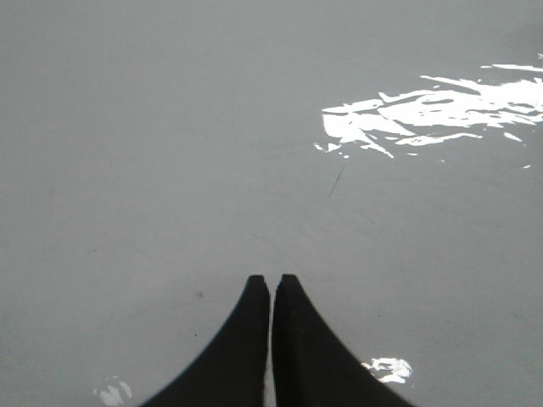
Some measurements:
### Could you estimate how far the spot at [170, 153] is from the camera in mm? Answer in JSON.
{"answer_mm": 227}

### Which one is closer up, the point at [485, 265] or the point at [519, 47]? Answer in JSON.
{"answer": "point at [485, 265]"}

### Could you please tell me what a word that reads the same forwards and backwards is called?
It is called a palindrome.

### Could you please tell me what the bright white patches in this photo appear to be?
Glare from reflected light

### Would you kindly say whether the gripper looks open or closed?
It looks closed

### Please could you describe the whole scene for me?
The view is filled by a plain grey surface with a slight sheen, a few small marks and some bright white reflections. Two dark, pointed gripper fingers reach in from the bottom edge with their tips side by side. No separate objects are plainly visible on the surface.

